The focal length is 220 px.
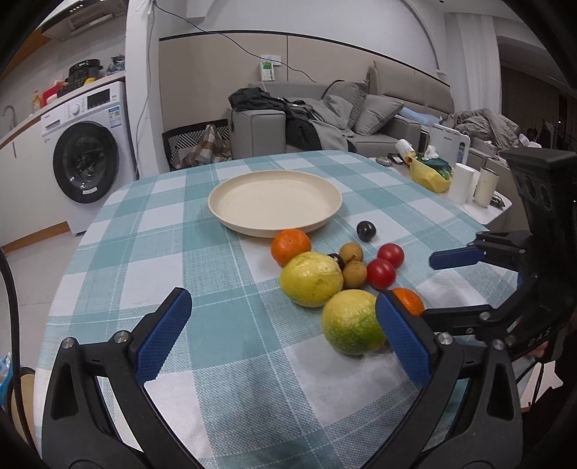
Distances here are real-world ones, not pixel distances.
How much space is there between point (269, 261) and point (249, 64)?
5.671ft

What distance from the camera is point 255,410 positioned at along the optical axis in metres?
0.111

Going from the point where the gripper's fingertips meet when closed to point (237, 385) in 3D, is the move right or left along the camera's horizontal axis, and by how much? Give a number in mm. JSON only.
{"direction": "left", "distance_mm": 32}

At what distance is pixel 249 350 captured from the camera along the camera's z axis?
0.507 ft

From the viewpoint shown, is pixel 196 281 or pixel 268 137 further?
pixel 268 137

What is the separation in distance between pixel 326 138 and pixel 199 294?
1124 mm

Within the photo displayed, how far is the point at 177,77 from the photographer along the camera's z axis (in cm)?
123.4

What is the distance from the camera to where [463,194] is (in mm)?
539

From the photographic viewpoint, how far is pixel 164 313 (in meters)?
0.081

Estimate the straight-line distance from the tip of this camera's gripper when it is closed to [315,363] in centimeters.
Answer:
7.5

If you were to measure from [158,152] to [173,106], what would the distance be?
0.496m

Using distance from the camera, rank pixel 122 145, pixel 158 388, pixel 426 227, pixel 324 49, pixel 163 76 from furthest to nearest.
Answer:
pixel 324 49 → pixel 163 76 → pixel 122 145 → pixel 426 227 → pixel 158 388

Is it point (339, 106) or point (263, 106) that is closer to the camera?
point (263, 106)

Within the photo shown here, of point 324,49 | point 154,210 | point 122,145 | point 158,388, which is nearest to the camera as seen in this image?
point 158,388

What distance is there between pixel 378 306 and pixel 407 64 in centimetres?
294.1

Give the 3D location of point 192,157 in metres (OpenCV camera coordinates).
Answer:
(-0.647, -0.494, 1.455)

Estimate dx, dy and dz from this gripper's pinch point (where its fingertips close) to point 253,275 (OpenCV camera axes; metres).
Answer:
(-0.029, 0.017, 0.094)

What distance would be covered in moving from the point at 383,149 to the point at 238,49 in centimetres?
132.0

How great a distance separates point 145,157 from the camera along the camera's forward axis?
3.394 feet

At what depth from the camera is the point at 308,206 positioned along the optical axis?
1.119 ft

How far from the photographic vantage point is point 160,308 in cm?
8.4

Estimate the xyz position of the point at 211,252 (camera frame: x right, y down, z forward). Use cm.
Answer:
(-8.4, 3.2, 25.4)

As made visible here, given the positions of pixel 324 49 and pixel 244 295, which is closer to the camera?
pixel 244 295

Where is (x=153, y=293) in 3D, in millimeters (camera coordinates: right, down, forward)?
(-134, 71, 196)

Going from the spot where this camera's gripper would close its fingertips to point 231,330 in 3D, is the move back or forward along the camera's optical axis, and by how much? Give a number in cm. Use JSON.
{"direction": "forward", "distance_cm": 3.9}

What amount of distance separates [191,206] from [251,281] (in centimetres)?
20.0

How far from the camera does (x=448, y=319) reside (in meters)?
0.107
